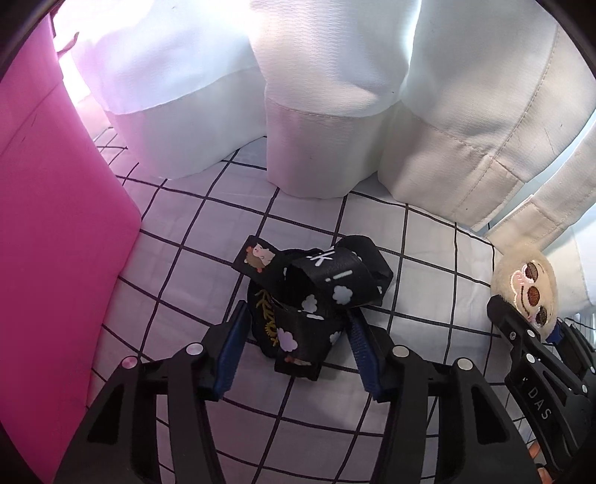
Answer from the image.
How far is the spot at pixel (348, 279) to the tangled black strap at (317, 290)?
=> About 0.6 inches.
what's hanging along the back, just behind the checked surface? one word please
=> curtains
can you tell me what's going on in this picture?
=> a gripper with two black fingers is around a bundled black ribbon-like thing with small printed designs, on a white surface with a black grid, with white curtains behind and something bright pink on the left.
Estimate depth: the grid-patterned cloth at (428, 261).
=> Somewhere near 5.7 inches.
